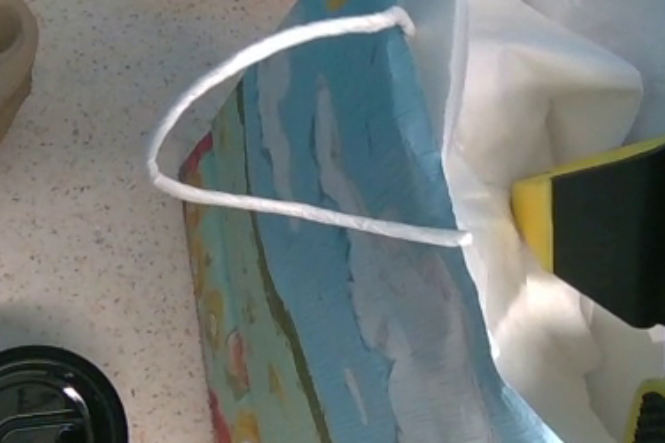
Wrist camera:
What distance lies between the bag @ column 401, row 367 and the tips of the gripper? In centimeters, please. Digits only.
12.1
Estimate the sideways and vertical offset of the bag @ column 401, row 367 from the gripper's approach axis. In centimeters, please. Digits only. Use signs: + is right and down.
(3.5, 7.6)
